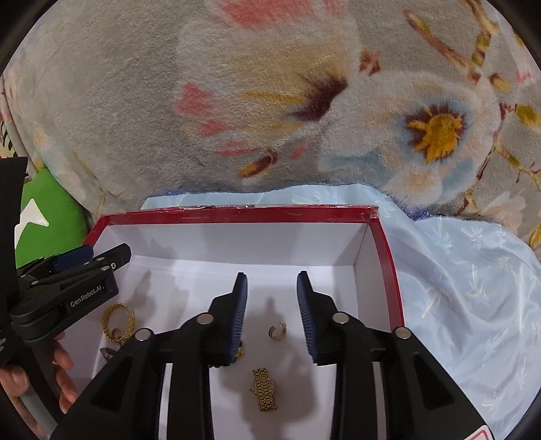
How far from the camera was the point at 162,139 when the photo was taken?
20.7 centimetres

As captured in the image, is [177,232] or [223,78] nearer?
[223,78]

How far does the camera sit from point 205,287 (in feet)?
0.75

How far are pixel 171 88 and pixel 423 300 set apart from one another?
0.32 metres

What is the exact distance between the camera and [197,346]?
61 mm

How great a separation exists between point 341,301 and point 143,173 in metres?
0.30

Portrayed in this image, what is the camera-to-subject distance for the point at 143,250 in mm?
257

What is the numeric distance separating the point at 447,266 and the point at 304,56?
0.24 m

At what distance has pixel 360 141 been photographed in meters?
0.18

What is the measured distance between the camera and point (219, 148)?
0.21m

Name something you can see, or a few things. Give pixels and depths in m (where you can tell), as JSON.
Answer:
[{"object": "small gold hoop earring", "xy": [277, 331]}, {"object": "gold watch", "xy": [264, 389], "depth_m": 0.143}]

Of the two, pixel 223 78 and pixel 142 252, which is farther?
pixel 142 252

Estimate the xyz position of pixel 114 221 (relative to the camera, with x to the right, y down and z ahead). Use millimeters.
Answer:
(-207, -8, 218)

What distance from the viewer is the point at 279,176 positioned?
0.768 ft

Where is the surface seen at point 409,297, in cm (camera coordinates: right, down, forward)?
(13.7, 7.0, 16.8)

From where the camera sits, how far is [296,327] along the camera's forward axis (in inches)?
7.28

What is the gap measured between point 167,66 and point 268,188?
7.16 inches

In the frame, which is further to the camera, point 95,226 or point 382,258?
point 95,226
